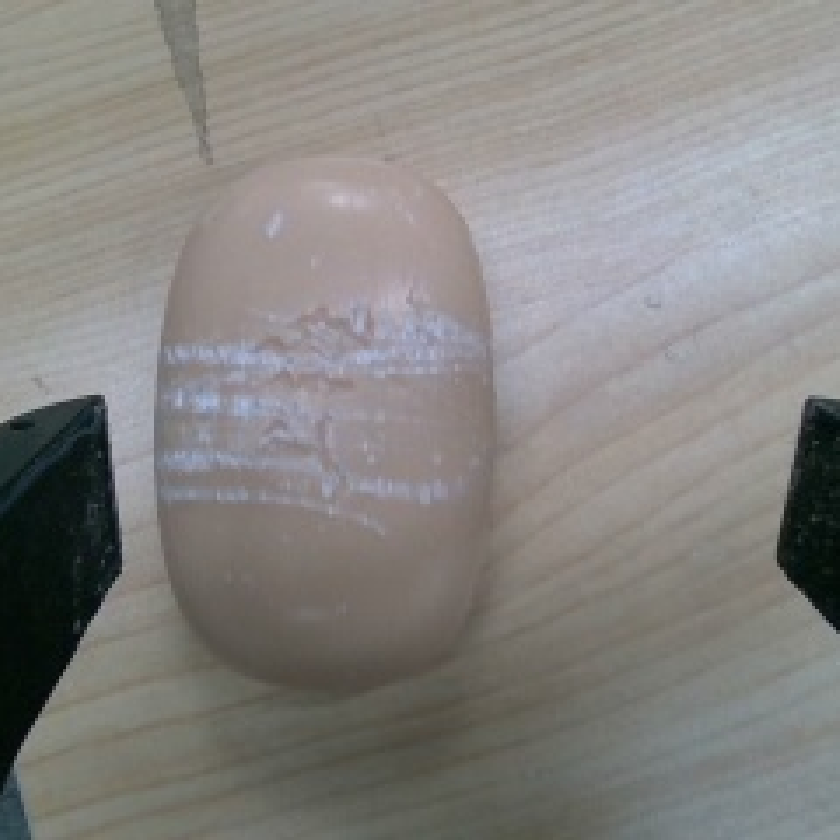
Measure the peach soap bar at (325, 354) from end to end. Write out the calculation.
Actual size ≈ 8.9 cm
Opposite edges: (325, 159), (325, 687)
Apparent size = 687 - 159 = 528 px
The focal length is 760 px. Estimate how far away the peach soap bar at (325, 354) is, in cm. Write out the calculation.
Depth = focal length * actual size / apparent size = 760 * 8.9 / 528 = 12.8 cm
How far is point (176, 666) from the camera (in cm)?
14.5
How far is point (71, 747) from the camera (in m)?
0.145
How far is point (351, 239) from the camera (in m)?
0.124
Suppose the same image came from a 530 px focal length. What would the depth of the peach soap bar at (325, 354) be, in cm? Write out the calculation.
Depth = focal length * actual size / apparent size = 530 * 8.9 / 528 = 8.9 cm
